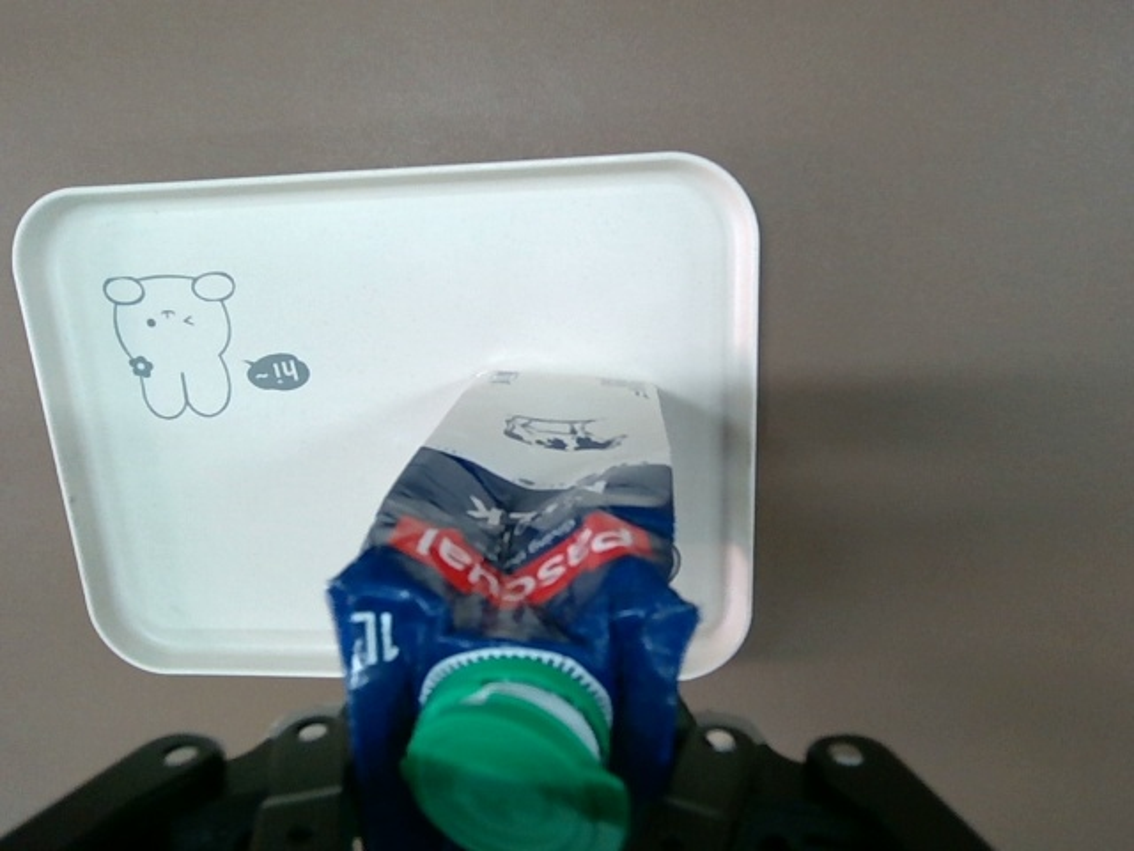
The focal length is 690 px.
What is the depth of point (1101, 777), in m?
0.306
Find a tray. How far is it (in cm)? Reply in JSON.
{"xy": [250, 344], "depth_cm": 29.3}
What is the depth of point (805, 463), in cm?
28.8
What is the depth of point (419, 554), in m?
0.109
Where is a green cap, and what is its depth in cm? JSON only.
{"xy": [509, 743], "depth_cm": 9.1}
